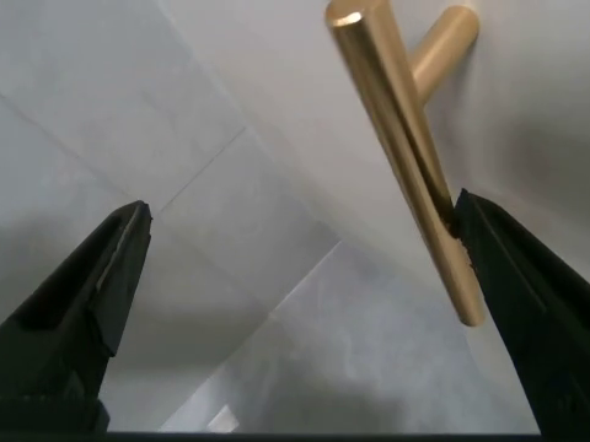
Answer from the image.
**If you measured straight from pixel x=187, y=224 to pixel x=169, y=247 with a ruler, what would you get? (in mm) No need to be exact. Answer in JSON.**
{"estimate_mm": 52}

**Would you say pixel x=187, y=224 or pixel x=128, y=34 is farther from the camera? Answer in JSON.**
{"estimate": "pixel x=187, y=224"}

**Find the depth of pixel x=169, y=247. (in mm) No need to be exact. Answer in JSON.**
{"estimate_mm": 670}

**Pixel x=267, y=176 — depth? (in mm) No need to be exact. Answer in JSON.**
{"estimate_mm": 697}

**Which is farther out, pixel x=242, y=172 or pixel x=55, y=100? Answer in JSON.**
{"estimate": "pixel x=242, y=172"}

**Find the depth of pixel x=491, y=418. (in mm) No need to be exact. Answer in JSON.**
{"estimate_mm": 623}

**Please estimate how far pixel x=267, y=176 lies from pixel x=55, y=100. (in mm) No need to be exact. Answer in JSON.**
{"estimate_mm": 339}

